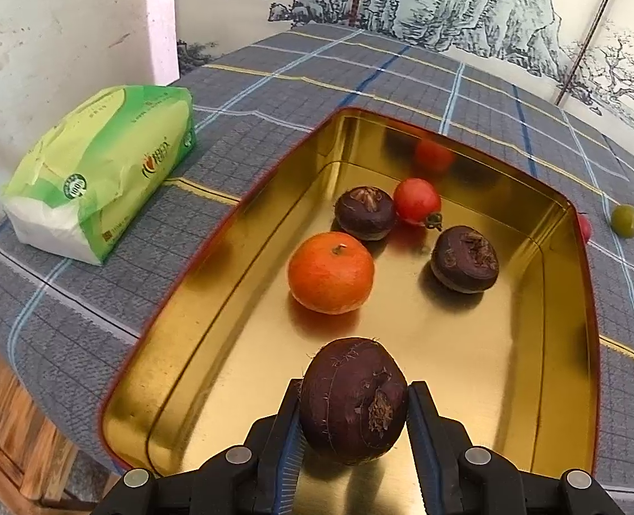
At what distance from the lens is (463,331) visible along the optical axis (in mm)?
175

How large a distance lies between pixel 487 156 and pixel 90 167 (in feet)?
0.814

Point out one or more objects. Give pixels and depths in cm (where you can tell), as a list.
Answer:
- dark purple water chestnut (351,402)
- orange mandarin (332,271): 15.2 cm
- red cherry tomato (414,199): 20.1 cm
- wooden chair (10,420)
- gold tin tray (220,279): 15.6 cm
- green tissue pack (103,176): 17.2 cm

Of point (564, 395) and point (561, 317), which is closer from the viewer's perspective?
point (564, 395)

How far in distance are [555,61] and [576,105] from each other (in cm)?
11.8

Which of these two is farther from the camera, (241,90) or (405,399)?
(241,90)

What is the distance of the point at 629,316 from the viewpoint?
19.3 cm

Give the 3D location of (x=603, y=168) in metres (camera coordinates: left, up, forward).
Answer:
(-0.405, 0.146, 0.361)

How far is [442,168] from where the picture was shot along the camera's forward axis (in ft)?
0.741

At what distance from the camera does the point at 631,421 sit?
0.136 metres

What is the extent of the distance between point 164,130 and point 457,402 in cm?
23.9

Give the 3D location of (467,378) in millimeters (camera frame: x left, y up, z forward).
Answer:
(-77, -61, 158)

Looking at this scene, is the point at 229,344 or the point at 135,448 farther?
the point at 229,344

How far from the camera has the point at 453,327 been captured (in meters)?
0.176

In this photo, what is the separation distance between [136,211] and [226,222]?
0.101m

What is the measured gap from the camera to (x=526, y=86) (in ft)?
1.970

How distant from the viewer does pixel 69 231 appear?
159mm

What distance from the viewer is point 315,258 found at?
155 millimetres
